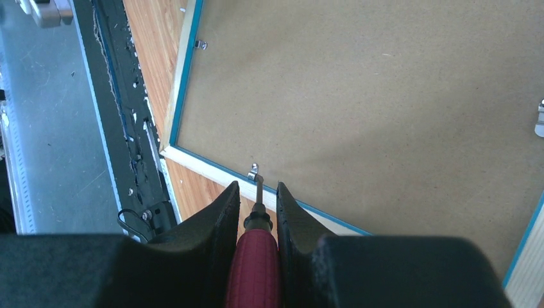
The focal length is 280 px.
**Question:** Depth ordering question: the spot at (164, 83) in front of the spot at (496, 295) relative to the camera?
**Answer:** Nope.

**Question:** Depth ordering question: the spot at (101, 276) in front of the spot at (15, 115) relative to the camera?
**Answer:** Yep.

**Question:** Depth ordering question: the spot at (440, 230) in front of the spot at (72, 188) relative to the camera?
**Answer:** Yep.

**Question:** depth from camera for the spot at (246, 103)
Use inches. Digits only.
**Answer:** 10.6

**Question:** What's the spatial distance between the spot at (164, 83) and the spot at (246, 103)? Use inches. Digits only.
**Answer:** 5.5

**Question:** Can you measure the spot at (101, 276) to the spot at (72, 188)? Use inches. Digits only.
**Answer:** 22.1

